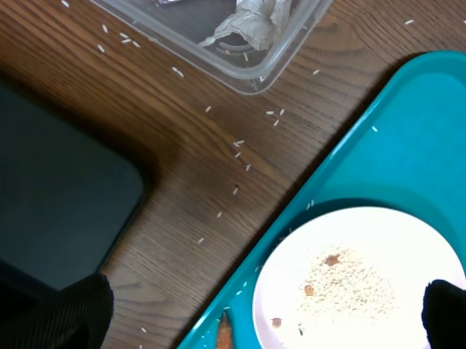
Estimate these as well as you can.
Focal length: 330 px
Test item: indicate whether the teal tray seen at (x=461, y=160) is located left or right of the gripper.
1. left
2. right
2
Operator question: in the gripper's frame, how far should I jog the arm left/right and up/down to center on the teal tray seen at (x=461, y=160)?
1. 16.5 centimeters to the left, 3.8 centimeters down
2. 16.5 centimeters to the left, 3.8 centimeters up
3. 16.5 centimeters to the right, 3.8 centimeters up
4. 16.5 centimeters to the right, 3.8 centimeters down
4
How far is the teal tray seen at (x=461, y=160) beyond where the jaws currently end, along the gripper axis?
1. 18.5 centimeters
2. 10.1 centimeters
1
